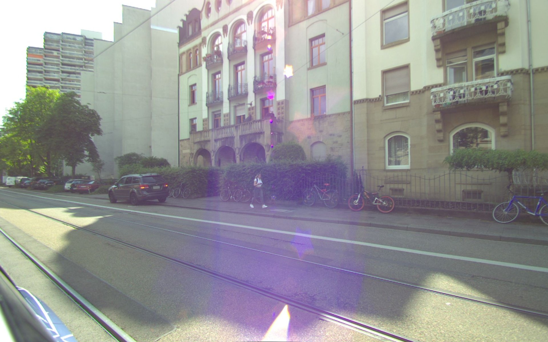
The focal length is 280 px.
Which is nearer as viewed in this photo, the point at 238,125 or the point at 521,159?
the point at 521,159

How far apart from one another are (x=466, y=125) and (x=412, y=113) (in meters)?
2.61

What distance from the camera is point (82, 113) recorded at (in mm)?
37544

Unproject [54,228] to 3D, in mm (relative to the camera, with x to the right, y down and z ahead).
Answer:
(-6563, 1731, 8662)

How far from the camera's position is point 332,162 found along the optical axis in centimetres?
1504

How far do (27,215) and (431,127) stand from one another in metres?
19.1

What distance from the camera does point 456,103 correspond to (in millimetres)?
12966

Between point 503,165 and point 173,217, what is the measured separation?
1150 centimetres

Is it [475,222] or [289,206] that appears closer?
[475,222]

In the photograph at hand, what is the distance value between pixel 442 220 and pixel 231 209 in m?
8.00

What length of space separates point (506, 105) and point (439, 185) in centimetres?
438

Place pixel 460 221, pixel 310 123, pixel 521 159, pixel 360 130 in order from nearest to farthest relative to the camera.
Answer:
pixel 460 221
pixel 521 159
pixel 360 130
pixel 310 123

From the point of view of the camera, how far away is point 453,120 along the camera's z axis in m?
14.0

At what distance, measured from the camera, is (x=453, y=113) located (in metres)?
13.9

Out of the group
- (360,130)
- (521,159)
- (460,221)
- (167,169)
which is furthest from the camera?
(167,169)

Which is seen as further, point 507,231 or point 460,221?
point 460,221

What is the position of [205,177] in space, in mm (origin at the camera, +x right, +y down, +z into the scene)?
(-4330, 500, 19343)

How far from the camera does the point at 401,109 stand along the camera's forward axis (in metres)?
15.9

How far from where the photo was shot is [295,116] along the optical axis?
20545 millimetres

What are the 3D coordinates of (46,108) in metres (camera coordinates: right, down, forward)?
(-34.13, -9.16, 43.58)

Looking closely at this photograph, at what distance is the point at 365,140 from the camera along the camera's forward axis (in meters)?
16.9

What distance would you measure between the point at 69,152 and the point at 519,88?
135 feet

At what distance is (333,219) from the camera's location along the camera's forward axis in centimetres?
934
